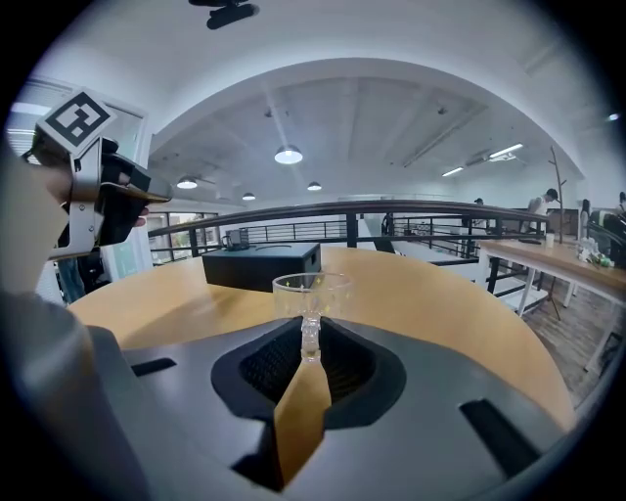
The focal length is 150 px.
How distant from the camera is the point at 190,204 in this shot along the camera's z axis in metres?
4.082

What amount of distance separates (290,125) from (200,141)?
2.351 metres

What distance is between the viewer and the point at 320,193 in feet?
20.158

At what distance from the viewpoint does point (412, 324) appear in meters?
0.146

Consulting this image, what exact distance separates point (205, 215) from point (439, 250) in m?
8.413

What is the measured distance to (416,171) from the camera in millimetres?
5013

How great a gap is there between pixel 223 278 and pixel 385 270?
0.372 meters

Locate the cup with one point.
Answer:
(311, 293)

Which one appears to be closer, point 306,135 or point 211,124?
point 211,124

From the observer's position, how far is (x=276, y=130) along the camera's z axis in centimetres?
313.4

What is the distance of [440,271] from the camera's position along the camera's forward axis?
291 mm

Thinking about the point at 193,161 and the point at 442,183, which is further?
the point at 442,183

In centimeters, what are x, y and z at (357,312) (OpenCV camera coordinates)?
(6.0, 8.7, 18.6)

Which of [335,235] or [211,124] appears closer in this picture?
[211,124]

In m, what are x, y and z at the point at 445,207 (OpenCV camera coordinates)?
(0.837, -0.254, 0.733)

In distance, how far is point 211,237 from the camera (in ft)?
19.707

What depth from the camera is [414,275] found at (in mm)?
291

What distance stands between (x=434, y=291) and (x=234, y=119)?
13.553ft
